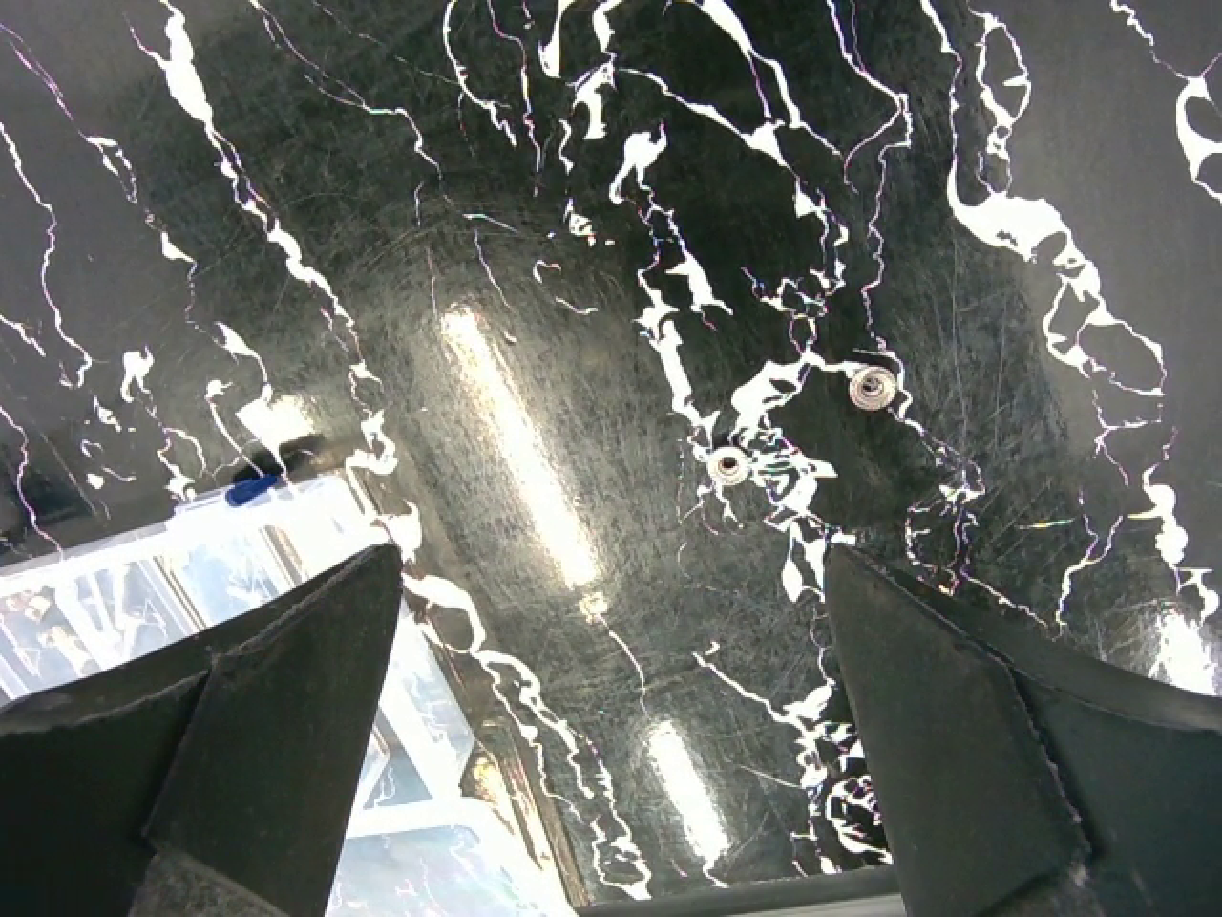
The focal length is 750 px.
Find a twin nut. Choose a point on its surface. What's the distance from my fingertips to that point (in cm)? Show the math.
Where the fingertips would meet: at (609, 564), depth: about 14.9 cm
Twin nut: at (873, 386), depth: about 22.4 cm
Forward = object depth - fingertip depth = 22.4 - 14.9 = 7.5 cm
Right of the fingertips: about 7.8 cm
Down from the fingertips: about -4.3 cm
Straight-line distance = sqrt(forward^2 + right^2 + down^2) = sqrt(7.5^2 + 7.8^2 + (-4.3)^2) = 11.6 cm
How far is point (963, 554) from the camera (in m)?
0.242
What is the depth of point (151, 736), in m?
0.070
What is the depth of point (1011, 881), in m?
0.080
